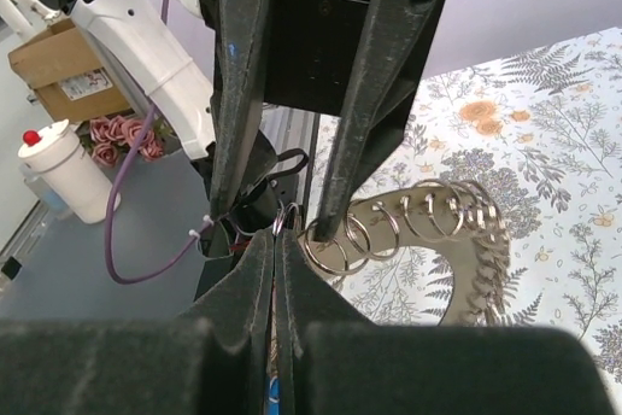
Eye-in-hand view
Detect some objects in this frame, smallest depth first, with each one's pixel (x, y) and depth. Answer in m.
1. beige ring holder with metal rings: [458, 221]; 0.171 m
2. white bottle with red cap: [54, 152]; 0.705 m
3. brown cardboard box: [68, 79]; 0.971 m

